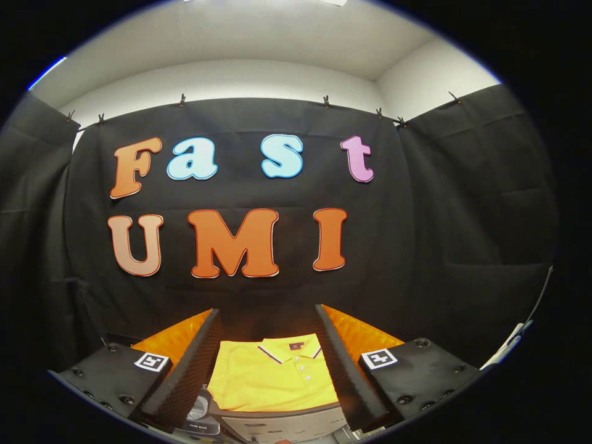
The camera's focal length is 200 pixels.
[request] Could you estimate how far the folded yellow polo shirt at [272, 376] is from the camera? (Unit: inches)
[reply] Around 12.4 in
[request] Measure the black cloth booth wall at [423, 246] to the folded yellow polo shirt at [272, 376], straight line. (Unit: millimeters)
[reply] Around 981 mm
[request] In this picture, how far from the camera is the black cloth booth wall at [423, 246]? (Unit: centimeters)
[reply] Around 92.3 cm
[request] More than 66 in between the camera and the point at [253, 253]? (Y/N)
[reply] N
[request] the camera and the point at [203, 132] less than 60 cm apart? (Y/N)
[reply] N
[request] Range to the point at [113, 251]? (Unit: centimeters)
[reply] Around 66.9 cm
